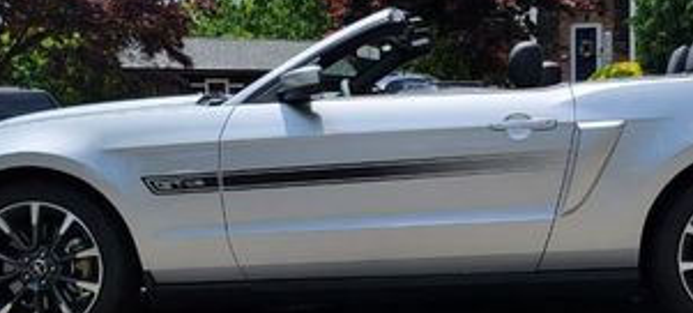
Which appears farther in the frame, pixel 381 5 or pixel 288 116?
pixel 381 5

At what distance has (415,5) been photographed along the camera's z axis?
86.4 feet

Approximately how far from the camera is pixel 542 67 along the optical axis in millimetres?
4605

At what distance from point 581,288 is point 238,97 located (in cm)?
165

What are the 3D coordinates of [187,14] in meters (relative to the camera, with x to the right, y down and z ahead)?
(-2.74, -2.47, 19.34)

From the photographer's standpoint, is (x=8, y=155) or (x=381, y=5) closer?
(x=8, y=155)

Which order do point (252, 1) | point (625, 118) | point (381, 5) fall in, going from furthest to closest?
1. point (252, 1)
2. point (381, 5)
3. point (625, 118)

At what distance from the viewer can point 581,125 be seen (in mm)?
4250

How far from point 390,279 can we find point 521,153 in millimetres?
744

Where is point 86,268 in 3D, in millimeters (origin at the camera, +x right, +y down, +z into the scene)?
(-1071, 466, 4608)

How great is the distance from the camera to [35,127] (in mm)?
4734

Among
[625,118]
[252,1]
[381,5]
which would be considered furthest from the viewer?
[252,1]

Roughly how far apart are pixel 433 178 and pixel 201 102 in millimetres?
1101

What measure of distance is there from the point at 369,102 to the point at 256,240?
2.40 ft

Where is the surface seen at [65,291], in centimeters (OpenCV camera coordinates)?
(-116, 56, 463)

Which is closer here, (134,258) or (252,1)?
(134,258)

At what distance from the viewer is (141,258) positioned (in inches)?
179

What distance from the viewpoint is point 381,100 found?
4505 mm

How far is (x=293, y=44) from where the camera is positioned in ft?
156

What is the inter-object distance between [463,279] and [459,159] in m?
0.49

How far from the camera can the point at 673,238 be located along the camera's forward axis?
4161mm

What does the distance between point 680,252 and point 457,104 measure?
108cm

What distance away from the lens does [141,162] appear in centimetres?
454
